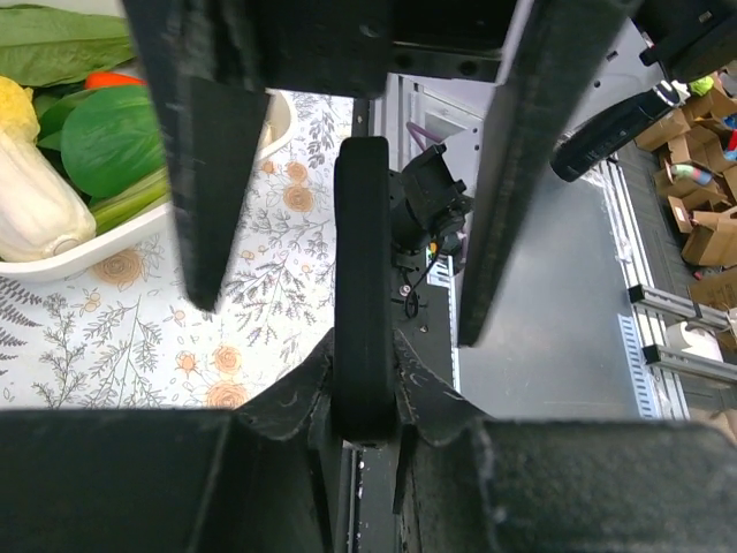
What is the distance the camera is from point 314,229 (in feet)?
1.82

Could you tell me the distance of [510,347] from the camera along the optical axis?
61.7cm

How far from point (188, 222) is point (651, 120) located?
0.81 metres

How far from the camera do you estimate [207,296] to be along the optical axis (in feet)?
0.38

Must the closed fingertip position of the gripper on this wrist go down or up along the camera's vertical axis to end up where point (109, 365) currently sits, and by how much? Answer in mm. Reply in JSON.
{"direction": "down", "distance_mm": 57}

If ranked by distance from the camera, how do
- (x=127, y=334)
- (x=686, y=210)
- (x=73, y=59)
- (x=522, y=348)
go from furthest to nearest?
(x=686, y=210) → (x=522, y=348) → (x=73, y=59) → (x=127, y=334)

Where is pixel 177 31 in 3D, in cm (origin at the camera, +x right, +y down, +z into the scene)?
(-3.9, -5.1, 9.0)

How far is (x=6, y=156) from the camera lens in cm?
34.2

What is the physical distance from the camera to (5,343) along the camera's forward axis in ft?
1.22

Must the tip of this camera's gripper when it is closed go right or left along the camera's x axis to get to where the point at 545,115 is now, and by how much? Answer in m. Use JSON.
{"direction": "right", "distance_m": 0.037}

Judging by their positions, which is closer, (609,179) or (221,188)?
(221,188)

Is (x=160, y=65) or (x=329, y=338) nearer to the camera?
(x=160, y=65)

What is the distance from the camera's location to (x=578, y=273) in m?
0.75

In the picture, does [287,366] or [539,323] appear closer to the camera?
[287,366]

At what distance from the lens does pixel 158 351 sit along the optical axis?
42.2cm

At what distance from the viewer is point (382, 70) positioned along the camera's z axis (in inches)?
5.39

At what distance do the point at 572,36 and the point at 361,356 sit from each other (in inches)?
2.89

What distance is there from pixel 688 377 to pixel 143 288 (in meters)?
0.86

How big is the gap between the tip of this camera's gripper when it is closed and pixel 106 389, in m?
0.34

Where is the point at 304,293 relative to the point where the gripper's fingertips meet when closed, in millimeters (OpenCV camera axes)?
(-73, -5, 366)

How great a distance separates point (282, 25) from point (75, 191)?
0.34m

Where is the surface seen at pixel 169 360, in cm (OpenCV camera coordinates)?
(-19.0, 7.5, 42.3)

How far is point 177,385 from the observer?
0.42m

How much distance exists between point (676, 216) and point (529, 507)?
326.0cm

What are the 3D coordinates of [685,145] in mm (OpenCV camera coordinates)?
(2030, -868, 2855)

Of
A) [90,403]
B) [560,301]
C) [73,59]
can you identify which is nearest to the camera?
[90,403]
